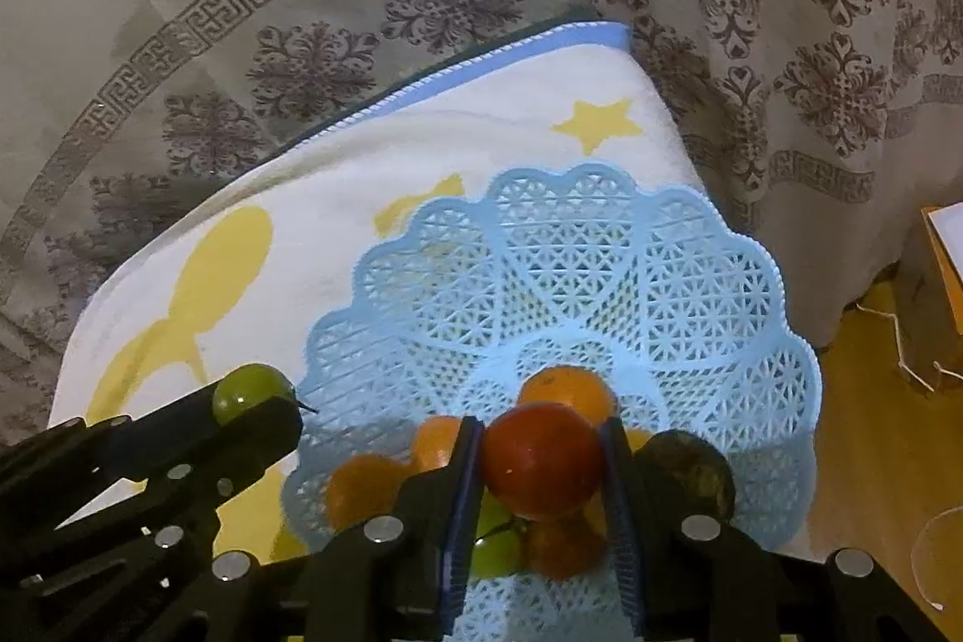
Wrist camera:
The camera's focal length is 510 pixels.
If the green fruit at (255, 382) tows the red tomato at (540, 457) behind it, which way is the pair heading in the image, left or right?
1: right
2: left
2

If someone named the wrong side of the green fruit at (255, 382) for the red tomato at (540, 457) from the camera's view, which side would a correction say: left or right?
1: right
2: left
1

